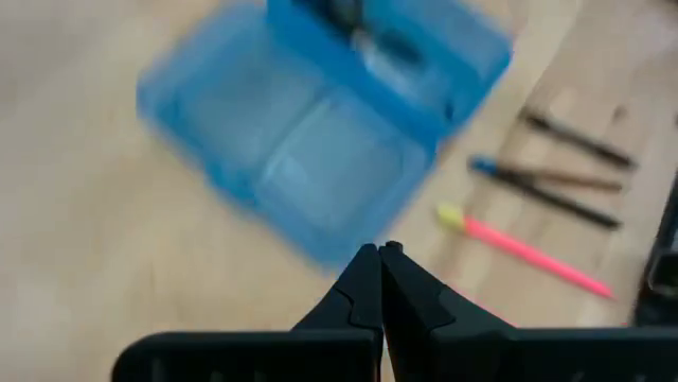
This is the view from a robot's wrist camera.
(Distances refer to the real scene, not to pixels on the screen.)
The distance from point (x=99, y=33) to point (x=634, y=25) is 55.0 cm.
The camera depth at point (x=76, y=139) is 25.3 cm.
Seen from the camera, point (x=168, y=329) lies at a depth of 22.9 cm.
The camera's distance to point (x=35, y=28) comes out to 27.1 cm.
